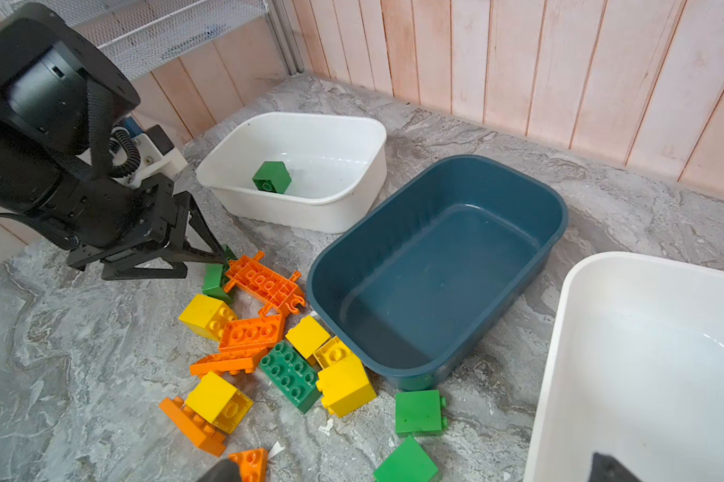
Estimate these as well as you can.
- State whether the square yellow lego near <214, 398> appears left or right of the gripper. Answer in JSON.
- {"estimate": "left"}
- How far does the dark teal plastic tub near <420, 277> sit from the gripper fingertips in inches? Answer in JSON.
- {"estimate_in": 11.9}
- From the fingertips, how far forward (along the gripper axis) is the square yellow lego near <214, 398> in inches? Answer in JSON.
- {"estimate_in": 6.9}
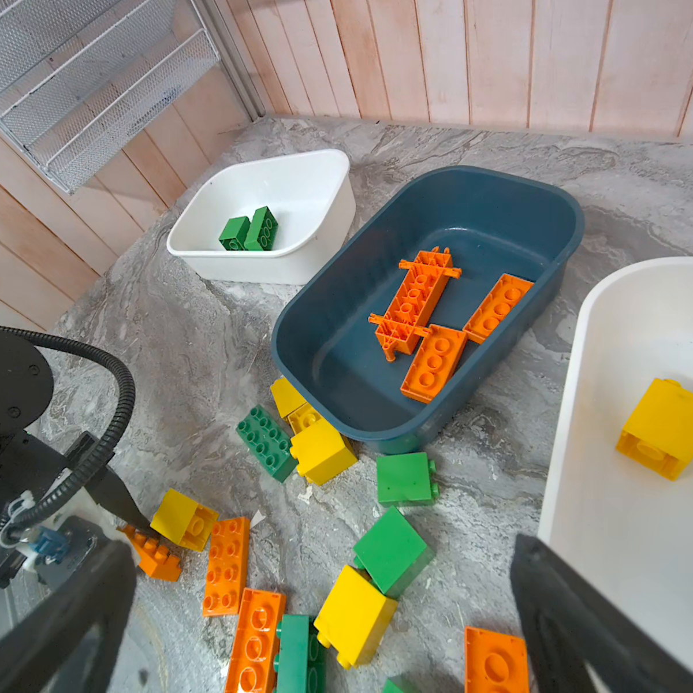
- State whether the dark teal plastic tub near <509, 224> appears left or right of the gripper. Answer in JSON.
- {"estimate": "right"}
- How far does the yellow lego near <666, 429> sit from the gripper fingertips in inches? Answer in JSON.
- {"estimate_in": 9.2}
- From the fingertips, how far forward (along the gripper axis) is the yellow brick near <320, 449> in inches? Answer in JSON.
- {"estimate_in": 6.8}
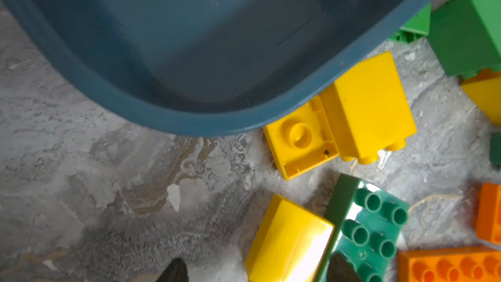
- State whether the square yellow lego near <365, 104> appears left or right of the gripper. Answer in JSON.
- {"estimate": "right"}
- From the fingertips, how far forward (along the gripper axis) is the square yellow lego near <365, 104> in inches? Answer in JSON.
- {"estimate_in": 1.8}
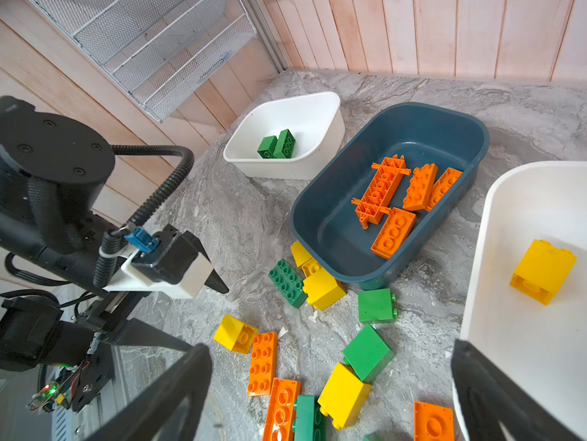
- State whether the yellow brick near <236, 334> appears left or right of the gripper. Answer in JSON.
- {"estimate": "left"}
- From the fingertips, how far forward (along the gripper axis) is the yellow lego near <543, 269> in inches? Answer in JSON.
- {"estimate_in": 4.3}
